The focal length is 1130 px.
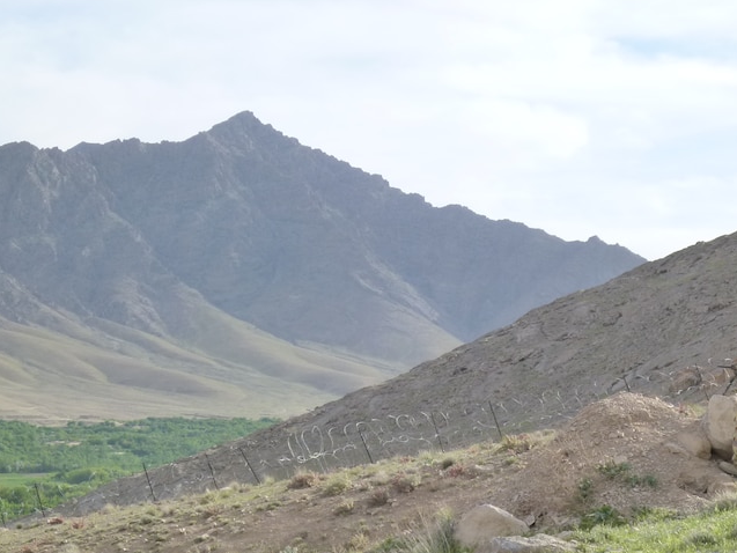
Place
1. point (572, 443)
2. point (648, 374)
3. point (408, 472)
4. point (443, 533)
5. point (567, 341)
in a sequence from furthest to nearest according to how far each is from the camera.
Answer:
point (567, 341), point (648, 374), point (408, 472), point (572, 443), point (443, 533)

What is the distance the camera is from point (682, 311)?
143 feet

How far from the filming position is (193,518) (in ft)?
70.8

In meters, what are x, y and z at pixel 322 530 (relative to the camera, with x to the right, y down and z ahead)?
(-0.75, 4.15, 18.59)

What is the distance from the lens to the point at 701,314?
42307 millimetres

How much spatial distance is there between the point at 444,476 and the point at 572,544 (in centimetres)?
891

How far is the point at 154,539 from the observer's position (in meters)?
20.6

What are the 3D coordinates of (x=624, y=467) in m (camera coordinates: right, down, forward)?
(3.09, 2.32, 13.60)

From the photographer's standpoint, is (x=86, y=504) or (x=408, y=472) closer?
(x=408, y=472)

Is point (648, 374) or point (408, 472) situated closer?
point (408, 472)

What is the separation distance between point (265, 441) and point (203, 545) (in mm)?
27589

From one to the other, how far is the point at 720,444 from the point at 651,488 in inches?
54.3

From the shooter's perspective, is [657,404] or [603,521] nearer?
[603,521]

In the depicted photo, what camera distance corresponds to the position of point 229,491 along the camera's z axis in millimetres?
24557

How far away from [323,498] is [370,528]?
10.4 ft

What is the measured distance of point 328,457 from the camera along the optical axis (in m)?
40.4

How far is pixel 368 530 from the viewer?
17720 mm

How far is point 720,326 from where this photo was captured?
129 feet

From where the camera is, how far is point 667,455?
13.9m

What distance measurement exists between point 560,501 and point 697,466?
1.77 m

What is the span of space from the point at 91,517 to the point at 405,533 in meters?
13.0

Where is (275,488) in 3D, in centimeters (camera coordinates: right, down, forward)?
(-189, 434, 2330)

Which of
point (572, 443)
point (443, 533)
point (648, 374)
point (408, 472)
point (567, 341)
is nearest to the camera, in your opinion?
point (443, 533)
